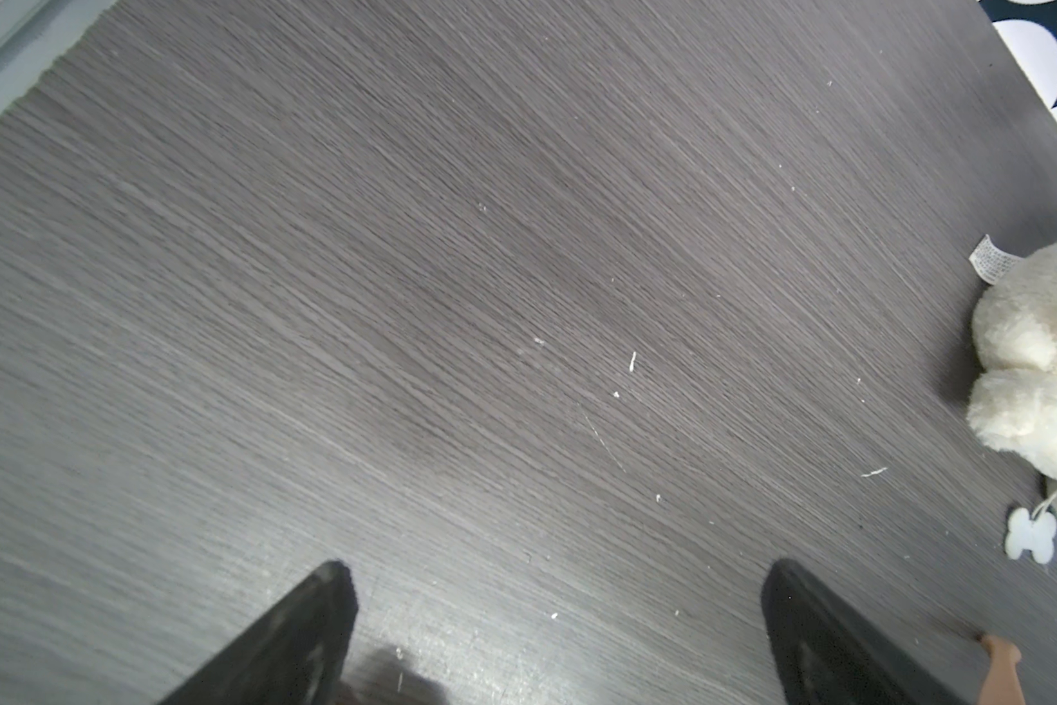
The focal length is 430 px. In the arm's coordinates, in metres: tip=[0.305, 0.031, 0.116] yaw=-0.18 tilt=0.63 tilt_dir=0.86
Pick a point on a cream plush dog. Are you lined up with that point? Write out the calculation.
Cream plush dog: at (1030, 414)
Where the gripper would land if it went straight down: (473, 482)
Offset right in the image ≈ 0.304 m
Offset up in the image ≈ 0.020 m
Image right, in the arm's axes = (cos(yaw), sin(yaw)) = (cos(-0.18), sin(-0.18)) = (0.984, -0.179)
Image up, in the arm's axes = (-sin(yaw), cos(yaw)) = (0.179, 0.984)
Move = offset right × image right + offset up × image up = 0.304 × (0.984, -0.179) + 0.020 × (0.179, 0.984) = (0.303, -0.035) m
Goal = tip + move = (0.305, 0.031) + (0.303, -0.035) = (0.608, -0.004) m
Distance to move = √(0.303² + (-0.035)²) = 0.305 m
Lined up (within 0.02 m)? 0.305 ≥ 0.02, so no
